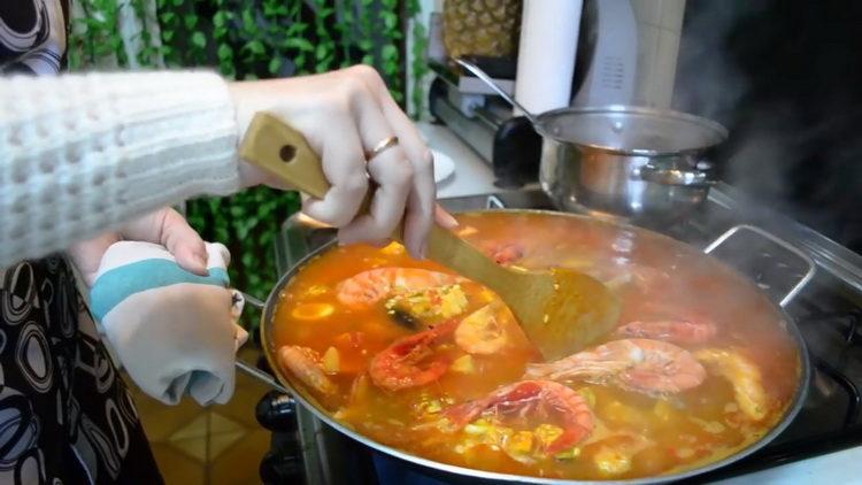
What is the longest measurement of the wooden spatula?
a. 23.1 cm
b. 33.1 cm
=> b
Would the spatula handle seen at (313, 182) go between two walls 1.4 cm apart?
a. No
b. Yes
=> a
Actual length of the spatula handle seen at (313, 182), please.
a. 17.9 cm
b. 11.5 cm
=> a
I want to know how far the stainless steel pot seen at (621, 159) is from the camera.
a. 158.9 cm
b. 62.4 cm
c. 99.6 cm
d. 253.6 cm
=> c
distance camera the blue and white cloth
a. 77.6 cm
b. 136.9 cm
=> a
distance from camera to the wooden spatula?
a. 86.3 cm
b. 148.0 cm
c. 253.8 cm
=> a
